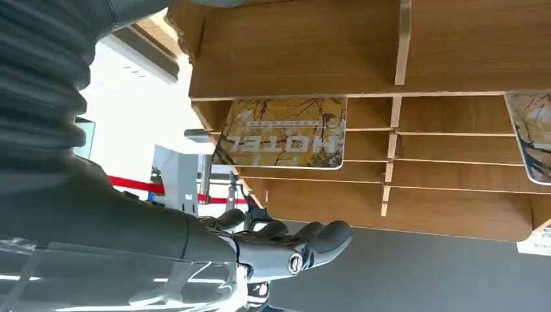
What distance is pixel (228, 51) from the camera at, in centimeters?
14.2 centimeters
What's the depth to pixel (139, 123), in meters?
0.509 meters
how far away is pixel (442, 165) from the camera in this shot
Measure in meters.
0.170 meters
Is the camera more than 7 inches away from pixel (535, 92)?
no
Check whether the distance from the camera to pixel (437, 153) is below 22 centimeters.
yes
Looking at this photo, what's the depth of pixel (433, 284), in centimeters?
29.1 centimeters
